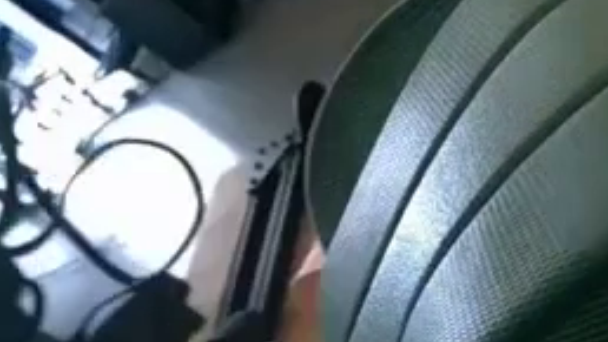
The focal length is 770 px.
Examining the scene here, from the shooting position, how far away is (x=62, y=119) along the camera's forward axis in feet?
13.63

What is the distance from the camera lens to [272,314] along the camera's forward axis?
0.67 meters

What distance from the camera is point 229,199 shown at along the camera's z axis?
867mm

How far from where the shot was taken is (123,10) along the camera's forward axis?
3818mm

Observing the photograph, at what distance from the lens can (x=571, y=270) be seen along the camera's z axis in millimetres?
80

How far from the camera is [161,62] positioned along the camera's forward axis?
4019mm

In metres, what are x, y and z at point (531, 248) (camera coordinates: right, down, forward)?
(0.026, 0.009, 0.086)

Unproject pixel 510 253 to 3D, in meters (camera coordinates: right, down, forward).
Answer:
(0.024, 0.010, 0.089)

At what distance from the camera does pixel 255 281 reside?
0.70 meters

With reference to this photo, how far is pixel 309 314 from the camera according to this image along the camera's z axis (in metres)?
0.64

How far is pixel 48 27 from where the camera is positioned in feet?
13.71
